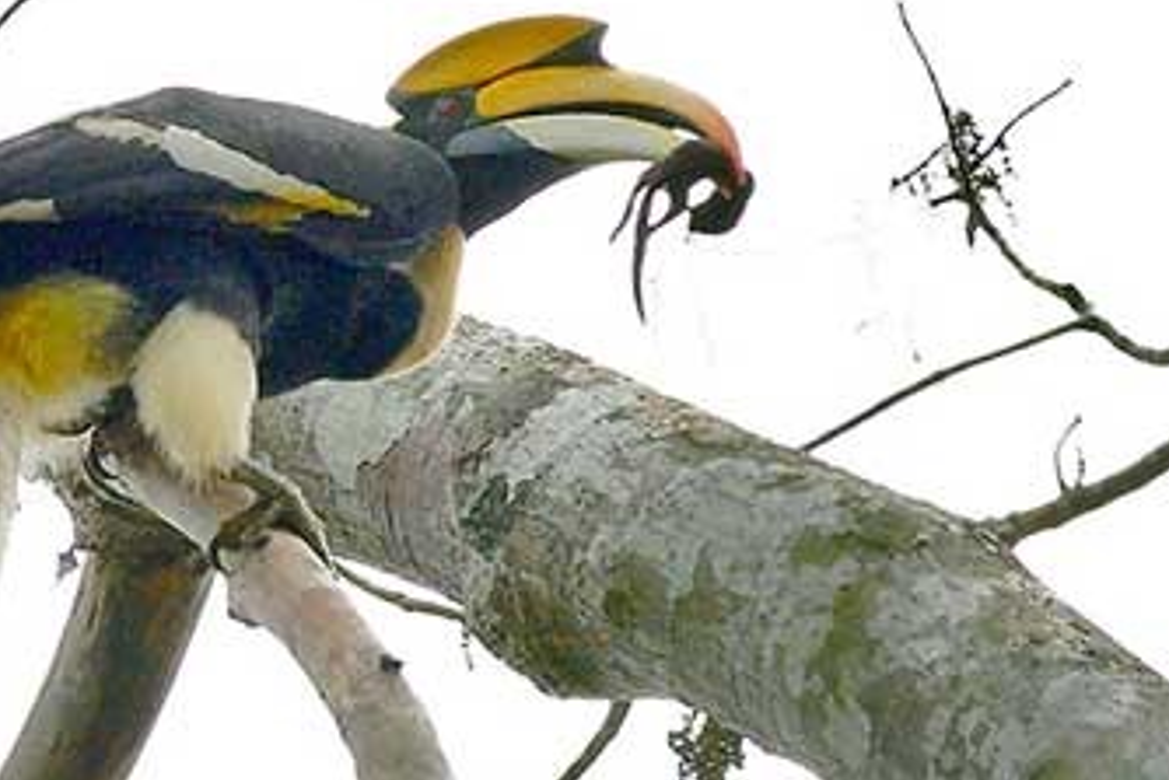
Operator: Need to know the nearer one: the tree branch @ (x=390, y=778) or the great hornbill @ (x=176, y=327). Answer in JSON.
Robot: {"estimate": "tree branch"}
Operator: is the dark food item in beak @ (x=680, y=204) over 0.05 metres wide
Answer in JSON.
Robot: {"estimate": true}
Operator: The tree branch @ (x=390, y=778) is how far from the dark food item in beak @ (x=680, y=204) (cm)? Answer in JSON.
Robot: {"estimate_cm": 86.0}
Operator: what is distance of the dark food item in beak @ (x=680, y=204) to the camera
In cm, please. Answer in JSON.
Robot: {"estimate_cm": 379.5}
